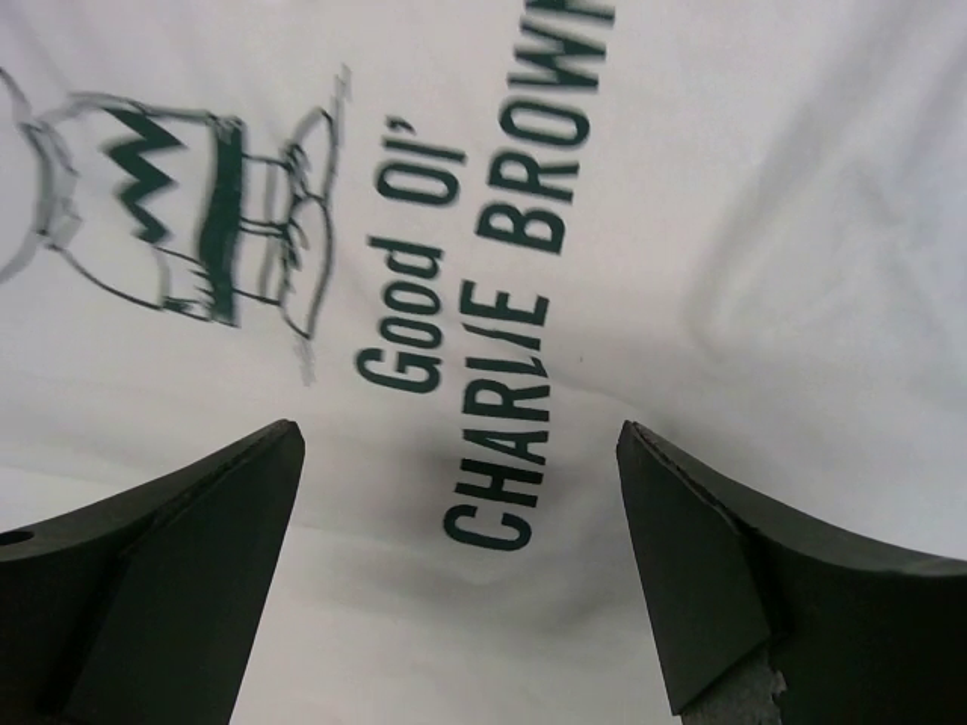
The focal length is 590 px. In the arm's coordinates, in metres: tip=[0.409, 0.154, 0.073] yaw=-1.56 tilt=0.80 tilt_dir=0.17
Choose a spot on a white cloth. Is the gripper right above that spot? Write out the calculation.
White cloth: at (753, 287)
Where the gripper would land: (495, 400)
Error right in the picture ≈ 0.085 m
Error up in the picture ≈ 0.040 m
Picture right, in the arm's axes = (cos(yaw), sin(yaw)) = (cos(-1.56), sin(-1.56)) = (0.011, -1.000)
Picture up, in the arm's axes = (-sin(yaw), cos(yaw)) = (1.000, 0.011)
Move = error right · picture right + error up · picture up = 0.085 · (0.011, -1.000) + 0.040 · (1.000, 0.011) = (0.041, -0.085) m
Goal = tip + move = (0.409, 0.154) + (0.041, -0.085) = (0.450, 0.069) m
Length of the move = √(0.041² + (-0.085)²) = 0.094 m
Lined up (within 0.02 m)? 0.094 ≥ 0.02, so no
